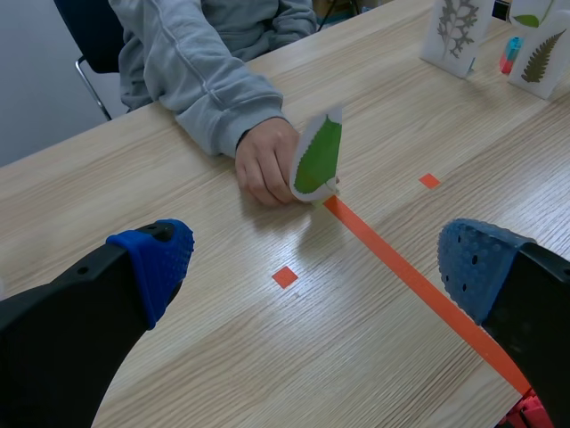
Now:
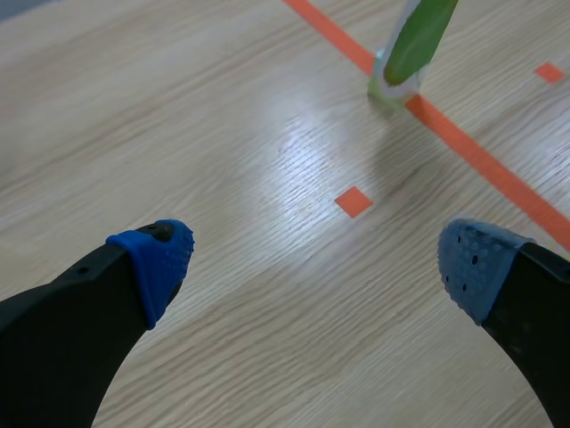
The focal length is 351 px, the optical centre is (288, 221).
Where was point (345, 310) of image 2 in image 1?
[273, 355]
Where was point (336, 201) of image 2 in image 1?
[272, 276]
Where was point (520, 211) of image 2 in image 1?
[401, 281]
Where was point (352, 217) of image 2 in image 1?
[283, 288]
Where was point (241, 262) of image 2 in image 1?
[203, 322]
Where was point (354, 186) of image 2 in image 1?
[286, 266]
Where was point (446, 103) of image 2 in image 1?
[356, 204]
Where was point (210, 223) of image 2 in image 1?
[183, 294]
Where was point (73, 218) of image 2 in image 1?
hidden
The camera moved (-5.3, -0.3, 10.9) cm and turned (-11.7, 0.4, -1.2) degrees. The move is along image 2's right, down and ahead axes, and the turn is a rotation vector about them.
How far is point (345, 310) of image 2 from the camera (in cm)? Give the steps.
Match in image 1: (273, 355)
Lens distortion: small
With the camera's turn undone = (273, 355) rotated by (11.7, -0.4, 1.2) degrees = (269, 278)
Parallax in x = 269 − 345 = -76 px
Pixels from centre = 269 − 288 = -19 px
Depth = (focal length × move right − pixels from centre × move ahead) ÷ parallax = (351 × (-5.3) − (-19) × 10.9) ÷ (-76) = (-1860.3 − (-207.1)) ÷ (-76) = -1653.2 ÷ (-76) = 21.8 cm
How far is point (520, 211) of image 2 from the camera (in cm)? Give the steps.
Match in image 1: (401, 281)
Lens distortion: small
With the camera's turn undone = (401, 281) rotated by (11.7, -0.4, 1.2) degrees = (396, 211)
Parallax in x = 396 − 520 = -124 px
Pixels from centre = 396 − 288 = 108 px
Depth = (focal length × move right − pixels from centre × move ahead) ÷ parallax = (351 × (-5.3) − 108 × 10.9) ÷ (-124) = (-1860.3 − 1177.2) ÷ (-124) = -3037.5 ÷ (-124) = 24.5 cm
